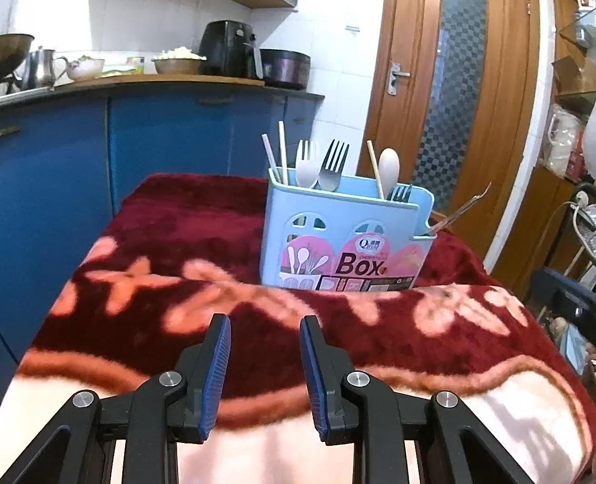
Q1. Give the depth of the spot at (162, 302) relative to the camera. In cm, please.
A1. 24.0

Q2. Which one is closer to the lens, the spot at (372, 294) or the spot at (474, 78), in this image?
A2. spot at (372, 294)

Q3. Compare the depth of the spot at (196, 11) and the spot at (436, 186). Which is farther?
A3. spot at (436, 186)

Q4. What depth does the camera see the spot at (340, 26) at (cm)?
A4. 127.0

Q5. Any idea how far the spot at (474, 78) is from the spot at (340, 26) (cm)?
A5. 75.2

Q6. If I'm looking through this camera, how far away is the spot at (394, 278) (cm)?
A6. 32.3

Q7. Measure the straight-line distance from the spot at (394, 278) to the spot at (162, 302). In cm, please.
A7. 24.6

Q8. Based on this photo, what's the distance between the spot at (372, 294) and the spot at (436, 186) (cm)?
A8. 136.6

